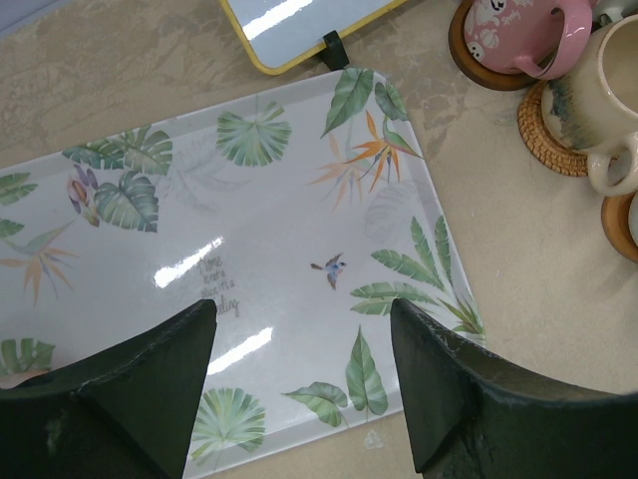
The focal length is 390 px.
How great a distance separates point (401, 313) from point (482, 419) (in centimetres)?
6.7

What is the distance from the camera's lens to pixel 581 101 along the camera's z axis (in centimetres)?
30.0

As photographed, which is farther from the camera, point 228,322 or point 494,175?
point 494,175

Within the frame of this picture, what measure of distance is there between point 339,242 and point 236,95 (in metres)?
0.177

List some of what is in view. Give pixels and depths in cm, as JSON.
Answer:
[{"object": "leaf-patterned tray", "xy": [280, 200], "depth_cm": 36.0}]

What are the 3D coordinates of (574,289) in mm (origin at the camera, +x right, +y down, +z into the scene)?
(234, 44, 358)

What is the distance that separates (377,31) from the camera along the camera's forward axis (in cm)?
38.9

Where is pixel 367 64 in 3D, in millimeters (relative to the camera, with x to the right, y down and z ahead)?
(43, -178, 384)

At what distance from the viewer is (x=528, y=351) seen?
35.0 cm

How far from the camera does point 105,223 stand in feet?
1.165

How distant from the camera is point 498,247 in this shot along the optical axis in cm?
36.2

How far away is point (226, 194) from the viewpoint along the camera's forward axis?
36.0cm

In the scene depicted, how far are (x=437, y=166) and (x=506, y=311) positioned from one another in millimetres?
150

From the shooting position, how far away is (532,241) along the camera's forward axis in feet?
1.192

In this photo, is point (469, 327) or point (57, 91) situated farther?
point (57, 91)

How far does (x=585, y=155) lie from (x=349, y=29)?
0.832 ft

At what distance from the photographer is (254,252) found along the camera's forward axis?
13.87 inches

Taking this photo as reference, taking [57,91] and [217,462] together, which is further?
[57,91]
